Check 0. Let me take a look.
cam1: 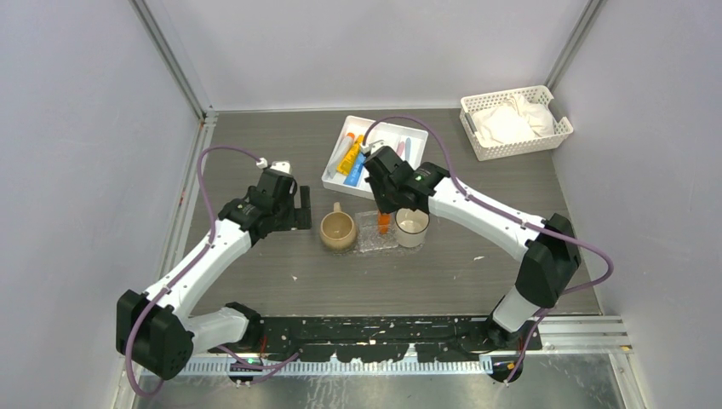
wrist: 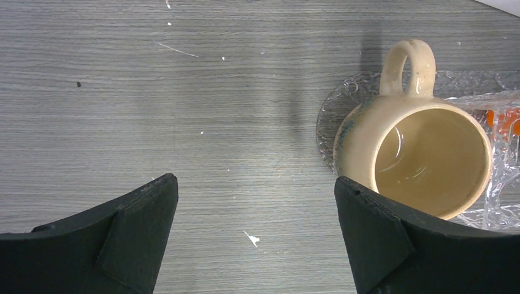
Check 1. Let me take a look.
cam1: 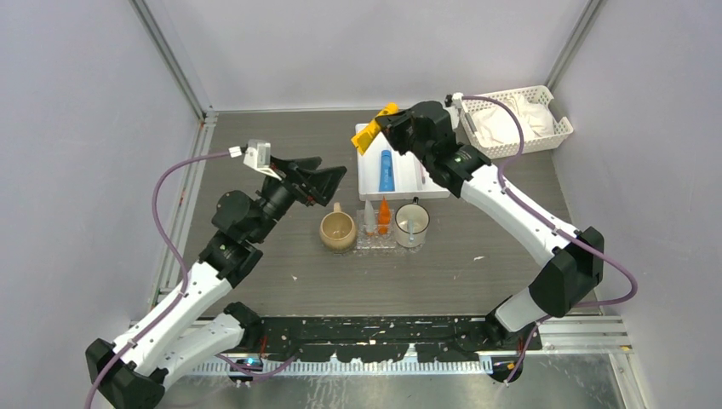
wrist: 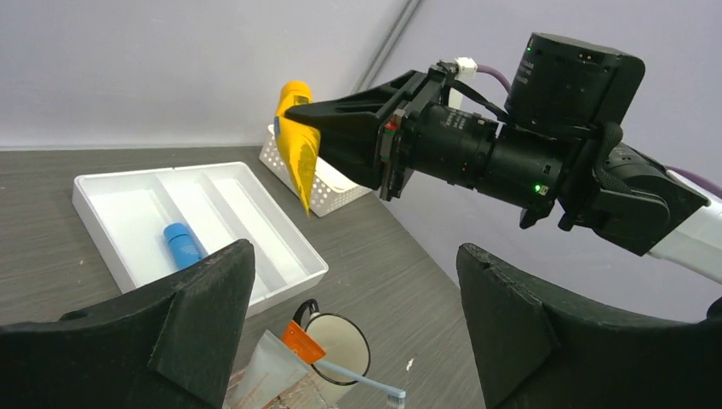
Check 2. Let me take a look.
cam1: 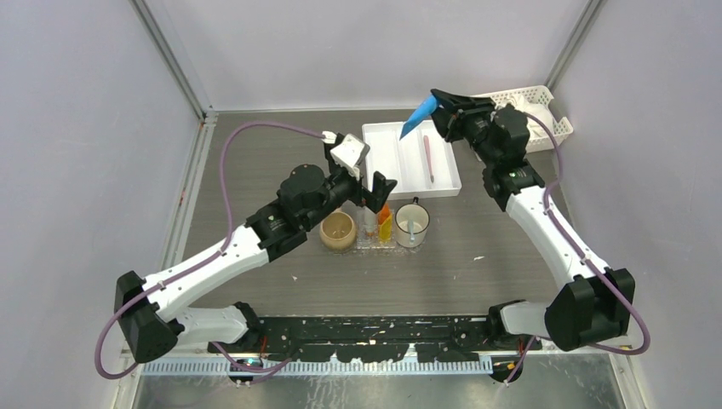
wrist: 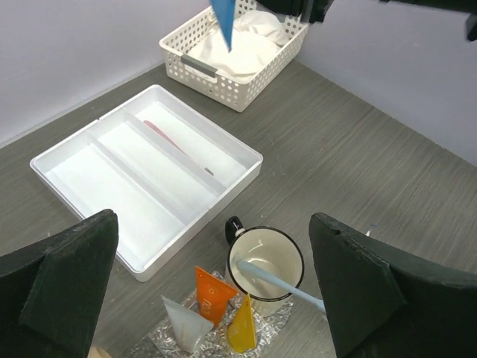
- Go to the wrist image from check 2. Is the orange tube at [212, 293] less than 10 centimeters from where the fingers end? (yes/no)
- No.
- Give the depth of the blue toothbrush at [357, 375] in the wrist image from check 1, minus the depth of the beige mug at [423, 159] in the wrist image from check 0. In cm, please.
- 17.6 centimeters.
